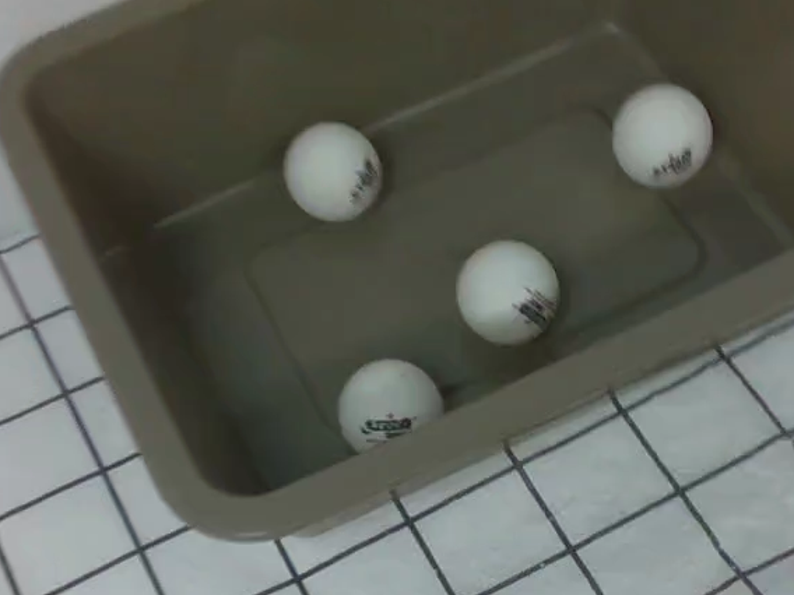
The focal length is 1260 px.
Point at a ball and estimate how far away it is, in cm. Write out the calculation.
Location: (663, 131)
Edges: (626, 172), (698, 100)
Span in pixels = √((698 - 626)² + (172 - 100)²) = 102 px
Real span ≈ 4.2 cm
Distance from the camera = focal length × real span / span in pixels = 1260 × 4.2 / 102 = 51.9 cm
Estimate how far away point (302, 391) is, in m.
0.530
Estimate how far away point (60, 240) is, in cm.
44.4
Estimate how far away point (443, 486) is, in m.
0.509
